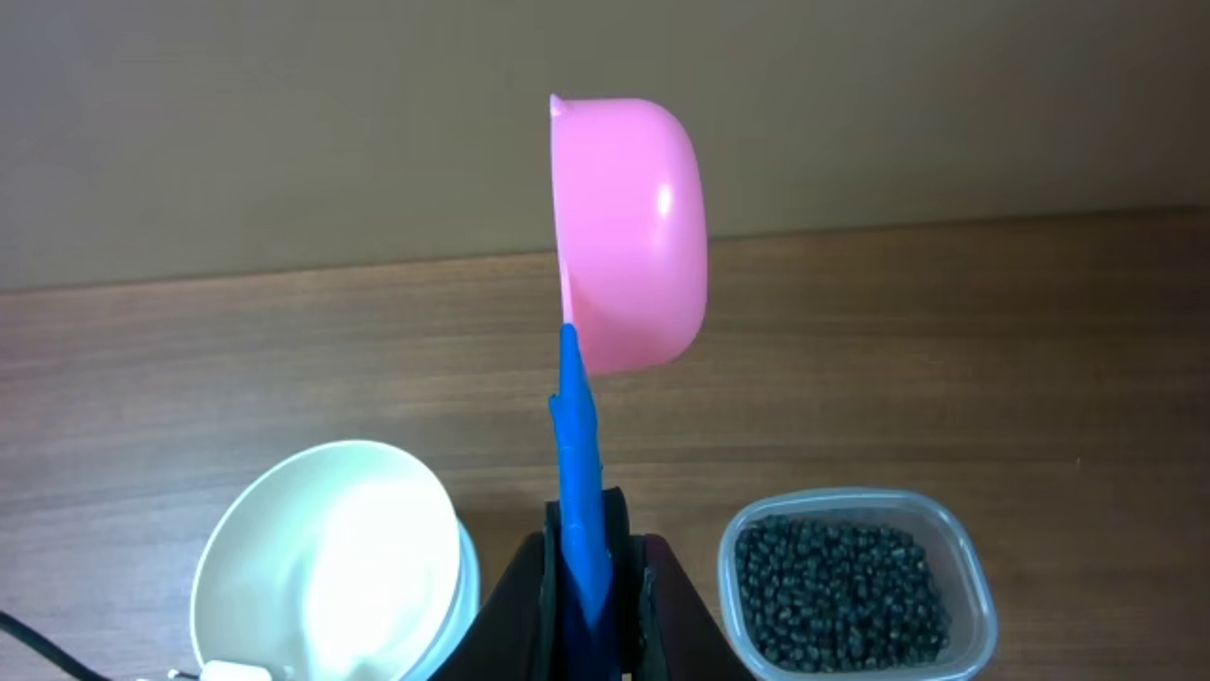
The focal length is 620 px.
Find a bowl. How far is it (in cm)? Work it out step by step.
Position in the image: (900, 509)
Edges: (719, 584), (985, 584)
Size in the image = 985 − 719 = 266 px
Physical size ≈ 16.3 cm
Depth = focal length × physical size / size in the image = 620 × 16.3 / 266 = 38.0 cm
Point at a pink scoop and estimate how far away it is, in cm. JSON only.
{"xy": [653, 224], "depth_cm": 11.7}
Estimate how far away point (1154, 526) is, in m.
0.456
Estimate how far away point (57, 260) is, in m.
0.622
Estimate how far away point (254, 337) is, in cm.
60.4
